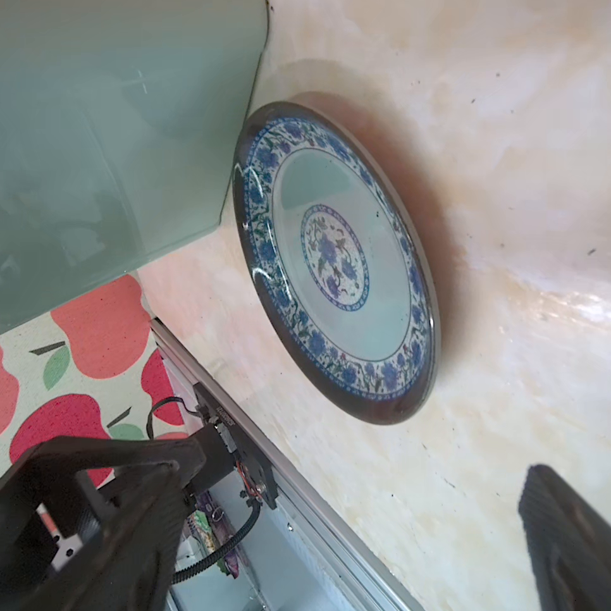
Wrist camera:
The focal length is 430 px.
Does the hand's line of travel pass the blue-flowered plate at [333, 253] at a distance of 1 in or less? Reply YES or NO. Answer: YES
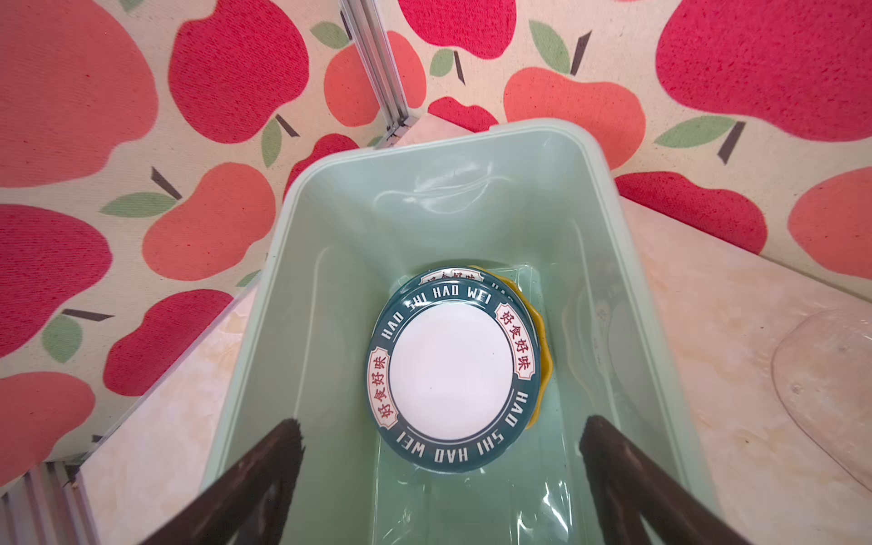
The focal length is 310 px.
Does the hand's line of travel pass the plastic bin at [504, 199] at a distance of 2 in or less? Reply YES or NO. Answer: NO
